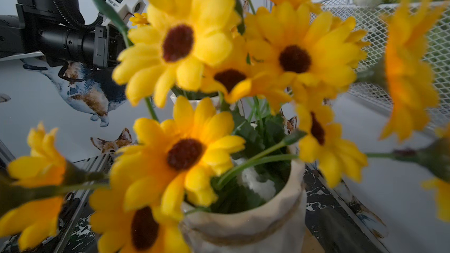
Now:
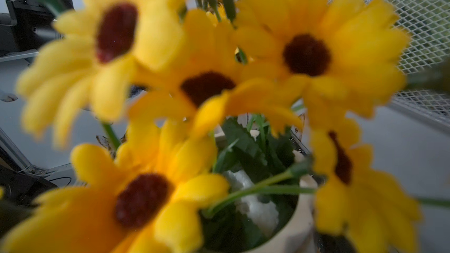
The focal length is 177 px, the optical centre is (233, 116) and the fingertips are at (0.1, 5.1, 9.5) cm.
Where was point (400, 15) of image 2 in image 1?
[376, 28]
